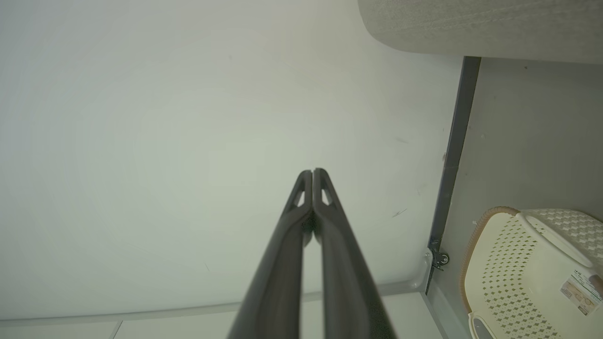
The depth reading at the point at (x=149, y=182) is 23.4 inches.
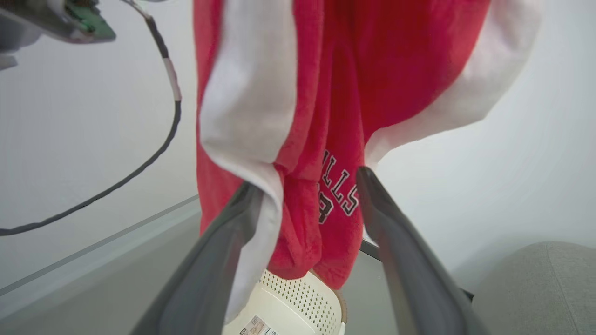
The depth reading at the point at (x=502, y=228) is 19.3 inches.
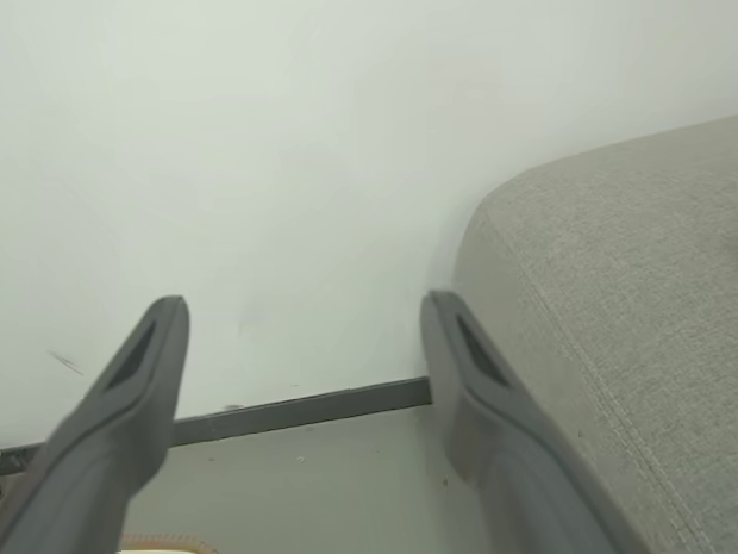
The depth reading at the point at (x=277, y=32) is 20.7 inches.
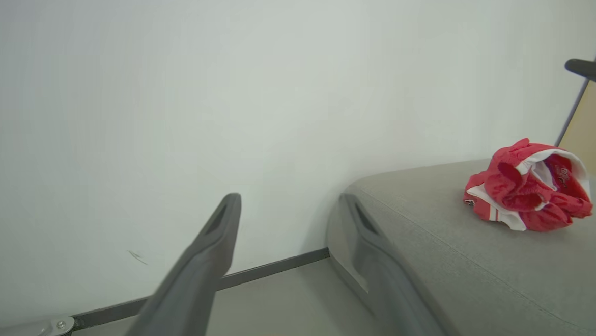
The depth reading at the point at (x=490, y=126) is 38.9 inches.
